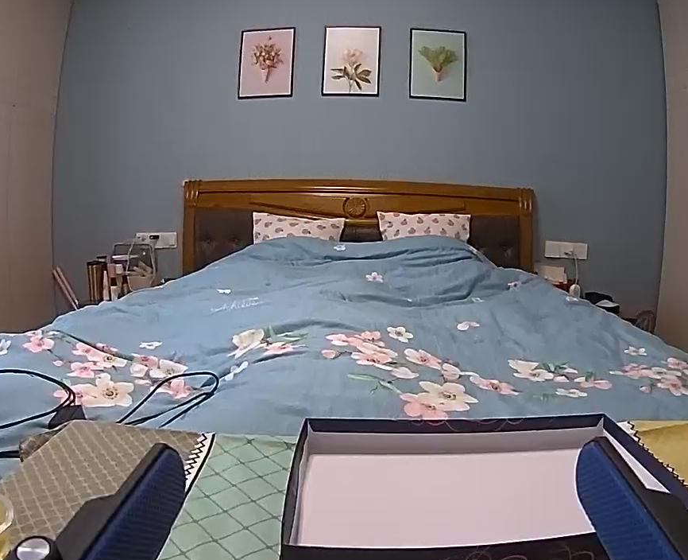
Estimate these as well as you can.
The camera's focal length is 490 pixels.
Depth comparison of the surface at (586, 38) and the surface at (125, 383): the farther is the surface at (586, 38).
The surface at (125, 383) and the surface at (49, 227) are 2.3 m apart.
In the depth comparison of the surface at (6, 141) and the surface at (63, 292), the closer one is the surface at (6, 141).
